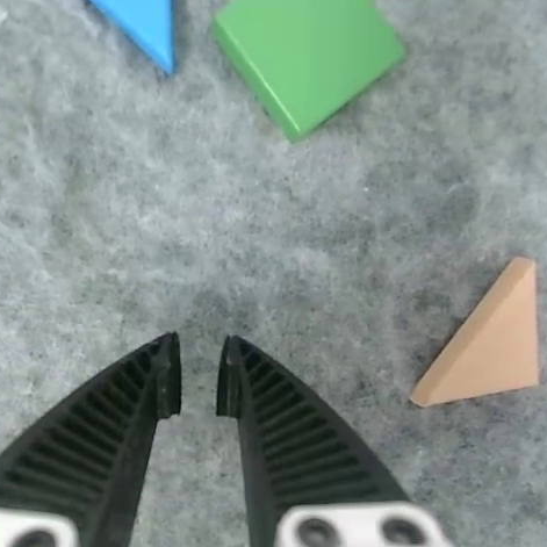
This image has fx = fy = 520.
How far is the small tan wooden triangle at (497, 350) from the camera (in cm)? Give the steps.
True size ≈ 2.5 cm
Endpoints: (463, 323), (538, 382)
Size in pixels = √((538 − 463)² + (382 − 323)²) = 95 px
Depth = focal length × true size / size in pixels = 520 × 2.5 / 95 = 13.7 cm
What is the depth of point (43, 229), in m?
0.13
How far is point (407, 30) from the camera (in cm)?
13.9
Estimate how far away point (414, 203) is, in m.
0.14
